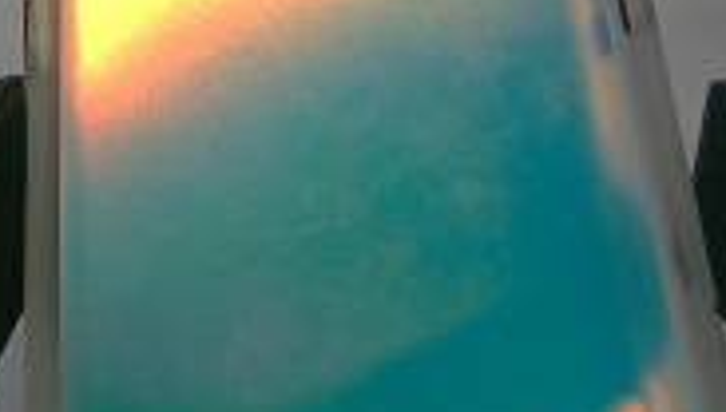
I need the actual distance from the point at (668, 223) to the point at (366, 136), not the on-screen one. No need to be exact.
3 centimeters

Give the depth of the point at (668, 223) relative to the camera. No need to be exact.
9 centimeters

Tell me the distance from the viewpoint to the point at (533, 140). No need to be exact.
9 centimeters

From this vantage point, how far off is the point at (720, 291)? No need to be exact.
10 centimeters

